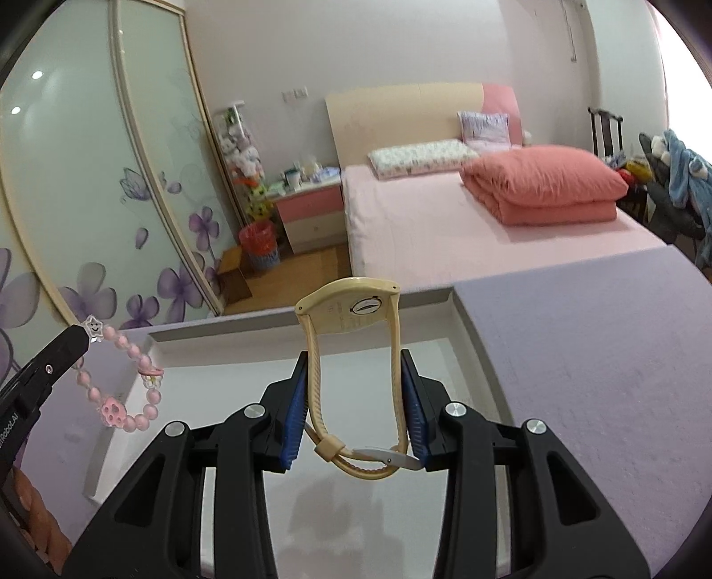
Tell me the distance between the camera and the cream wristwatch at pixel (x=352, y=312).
12.1 cm
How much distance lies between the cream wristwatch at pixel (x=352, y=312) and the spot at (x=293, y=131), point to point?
201.5 cm
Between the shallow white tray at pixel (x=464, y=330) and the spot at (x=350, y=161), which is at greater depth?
The spot at (x=350, y=161)
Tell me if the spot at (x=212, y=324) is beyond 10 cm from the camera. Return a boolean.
True
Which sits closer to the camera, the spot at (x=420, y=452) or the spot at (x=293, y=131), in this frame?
The spot at (x=420, y=452)
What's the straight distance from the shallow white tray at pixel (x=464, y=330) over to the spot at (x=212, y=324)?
22.7 cm
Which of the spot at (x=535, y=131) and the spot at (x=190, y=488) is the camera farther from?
The spot at (x=535, y=131)
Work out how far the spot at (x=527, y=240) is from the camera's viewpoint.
82.4 cm
